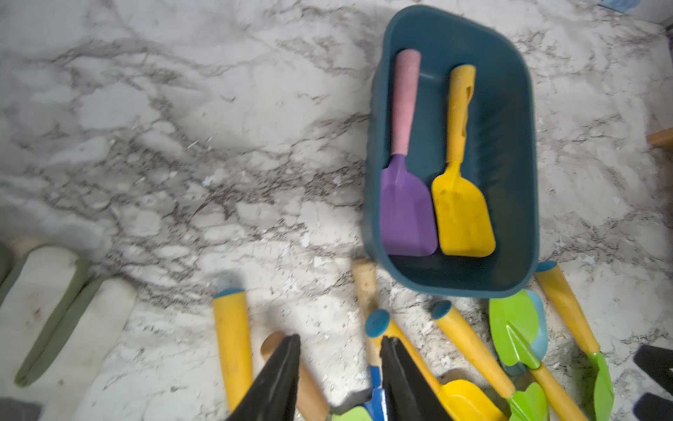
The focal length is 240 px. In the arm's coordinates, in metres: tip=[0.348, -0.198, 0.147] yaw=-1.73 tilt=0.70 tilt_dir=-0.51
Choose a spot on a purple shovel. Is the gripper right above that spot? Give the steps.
Purple shovel: pixel (407, 212)
Spot straight below the gripper: (300, 298)
Gap right in the image ≈ 0.108 m
Gap up in the image ≈ 0.078 m
Image right, in the arm's axes = (cos(yaw), sin(yaw)) = (cos(-1.73), sin(-1.73)) = (-0.159, -0.987)
Image up, in the arm's axes = (-sin(yaw), cos(yaw)) = (0.987, -0.159)
Move = gap right * image right + gap up * image up = 0.108 * (-0.159, -0.987) + 0.078 * (0.987, -0.159) = (0.060, -0.119) m
Goal = tip + move = (0.348, -0.198) + (0.060, -0.119) = (0.408, -0.317) m
Length of the move = sqrt(0.060^2 + (-0.119)^2) = 0.133 m
Lined up (within 0.02 m)? 0.133 >= 0.02, so no
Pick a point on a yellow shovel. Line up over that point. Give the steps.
Yellow shovel: pixel (463, 221)
Spot straight below the gripper: (300, 298)
Gap right in the image ≈ 0.174 m
Gap up in the image ≈ 0.071 m
Image right, in the arm's axes = (cos(yaw), sin(yaw)) = (cos(-1.73), sin(-1.73)) = (-0.159, -0.987)
Image up, in the arm's axes = (-sin(yaw), cos(yaw)) = (0.987, -0.159)
Move = gap right * image right + gap up * image up = 0.174 * (-0.159, -0.987) + 0.071 * (0.987, -0.159) = (0.042, -0.183) m
Goal = tip + move = (0.348, -0.198) + (0.042, -0.183) = (0.390, -0.381) m
Length of the move = sqrt(0.042^2 + (-0.183)^2) = 0.188 m
Lined up before the move (within 0.02 m)? 0.188 >= 0.02, so no
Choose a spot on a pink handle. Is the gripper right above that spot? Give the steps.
Pink handle: pixel (407, 60)
Spot straight below the gripper: (300, 298)
Gap right in the image ≈ 0.100 m
Gap up in the image ≈ 0.223 m
Image right, in the arm's axes = (cos(yaw), sin(yaw)) = (cos(-1.73), sin(-1.73)) = (-0.159, -0.987)
Image up, in the arm's axes = (-sin(yaw), cos(yaw)) = (0.987, -0.159)
Move = gap right * image right + gap up * image up = 0.100 * (-0.159, -0.987) + 0.223 * (0.987, -0.159) = (0.204, -0.134) m
Goal = tip + move = (0.348, -0.198) + (0.204, -0.134) = (0.552, -0.332) m
Length of the move = sqrt(0.204^2 + (-0.134)^2) = 0.244 m
Lined up (within 0.02 m)? 0.244 >= 0.02, so no
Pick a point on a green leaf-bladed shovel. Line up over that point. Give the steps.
Green leaf-bladed shovel: pixel (515, 322)
Spot straight below the gripper: (300, 298)
Gap right in the image ≈ 0.234 m
Gap up in the image ≈ -0.031 m
Image right, in the arm's axes = (cos(yaw), sin(yaw)) = (cos(-1.73), sin(-1.73)) = (-0.159, -0.987)
Image up, in the arm's axes = (-sin(yaw), cos(yaw)) = (0.987, -0.159)
Move = gap right * image right + gap up * image up = 0.234 * (-0.159, -0.987) + (-0.031) * (0.987, -0.159) = (-0.068, -0.226) m
Goal = tip + move = (0.348, -0.198) + (-0.068, -0.226) = (0.280, -0.424) m
Length of the move = sqrt((-0.068)^2 + (-0.226)^2) = 0.236 m
Lined up before the move (within 0.02 m)? 0.236 >= 0.02, so no
